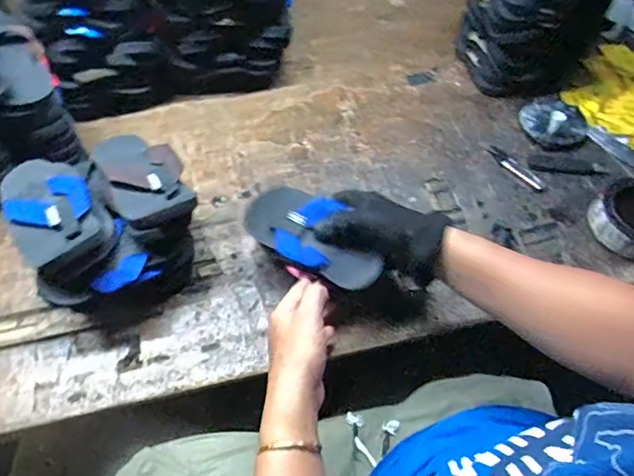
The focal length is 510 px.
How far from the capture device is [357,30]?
90.9cm

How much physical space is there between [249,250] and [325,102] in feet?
0.950

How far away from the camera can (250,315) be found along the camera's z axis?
0.622 meters

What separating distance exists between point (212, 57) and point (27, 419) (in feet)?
1.734

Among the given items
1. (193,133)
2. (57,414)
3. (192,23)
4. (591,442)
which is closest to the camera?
(591,442)

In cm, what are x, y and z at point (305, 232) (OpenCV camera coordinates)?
(-1.3, -0.6, 56.7)

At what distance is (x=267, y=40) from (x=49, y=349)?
1.638 feet

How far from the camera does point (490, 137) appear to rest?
0.774 metres

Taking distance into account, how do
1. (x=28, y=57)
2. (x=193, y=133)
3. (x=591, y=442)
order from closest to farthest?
1. (x=591, y=442)
2. (x=28, y=57)
3. (x=193, y=133)

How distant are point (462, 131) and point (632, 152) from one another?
250 millimetres

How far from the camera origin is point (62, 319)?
0.612 m

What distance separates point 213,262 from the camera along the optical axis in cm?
65.8

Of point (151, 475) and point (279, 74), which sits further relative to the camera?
point (279, 74)

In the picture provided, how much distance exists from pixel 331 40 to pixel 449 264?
21.00 inches

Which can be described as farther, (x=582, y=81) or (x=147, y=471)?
(x=582, y=81)

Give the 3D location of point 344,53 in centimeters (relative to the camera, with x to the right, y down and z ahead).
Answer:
(4.7, -31.6, 87.8)

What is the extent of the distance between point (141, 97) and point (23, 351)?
40.1 centimetres

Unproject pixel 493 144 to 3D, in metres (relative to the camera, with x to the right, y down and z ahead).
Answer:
(0.262, -0.139, 0.765)

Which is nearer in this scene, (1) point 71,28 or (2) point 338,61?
(1) point 71,28

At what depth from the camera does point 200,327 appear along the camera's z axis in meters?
0.611

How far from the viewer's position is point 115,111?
0.781 metres

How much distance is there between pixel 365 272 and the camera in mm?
551

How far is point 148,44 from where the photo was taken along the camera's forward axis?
0.719 m
